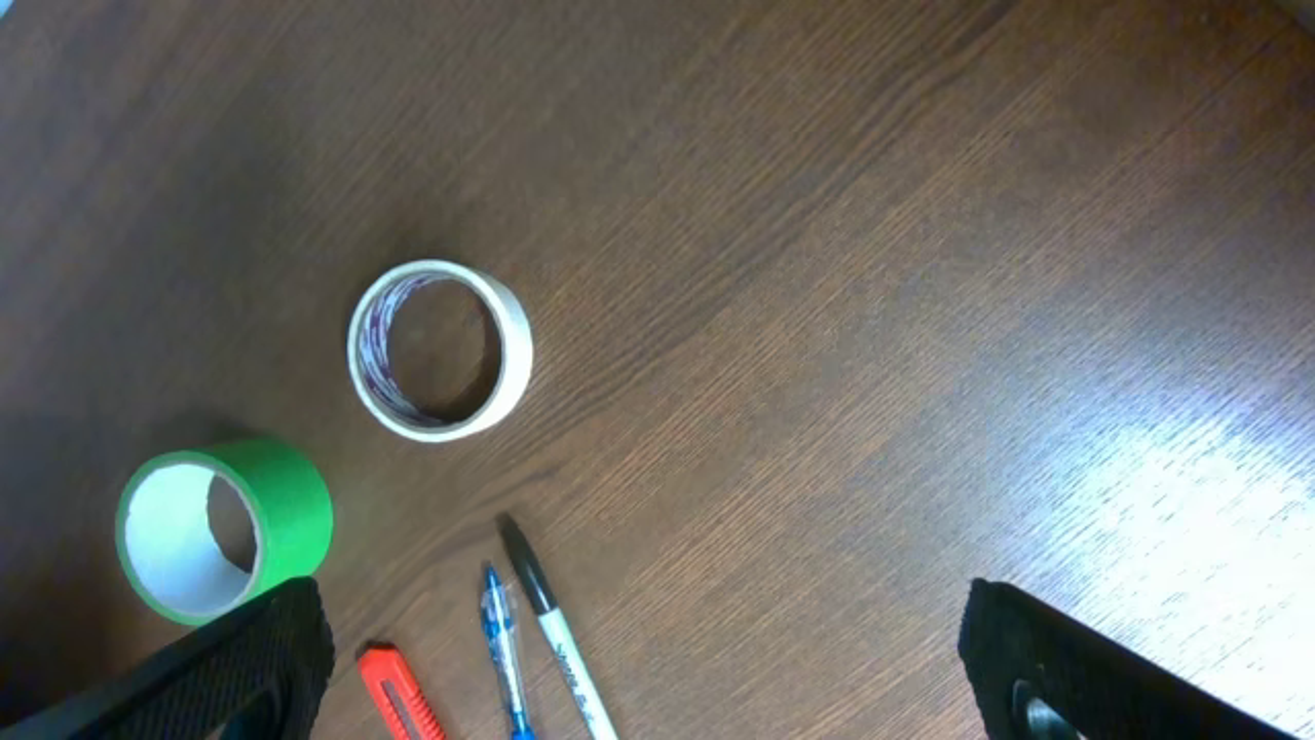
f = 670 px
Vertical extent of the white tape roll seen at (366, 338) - 23 millimetres
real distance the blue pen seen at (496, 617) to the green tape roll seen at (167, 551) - 182 millimetres
